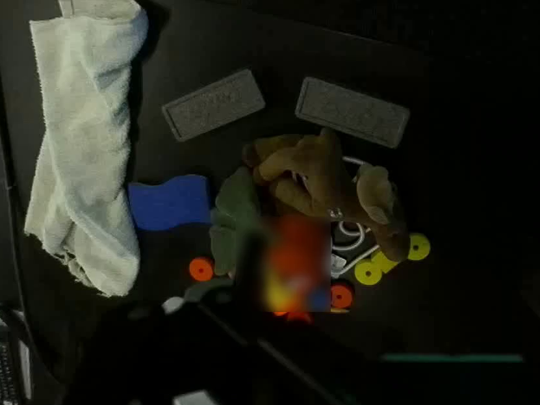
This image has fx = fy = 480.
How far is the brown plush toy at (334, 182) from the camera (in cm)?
57.8
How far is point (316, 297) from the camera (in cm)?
64.1
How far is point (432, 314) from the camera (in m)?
0.639
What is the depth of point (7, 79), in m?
0.636
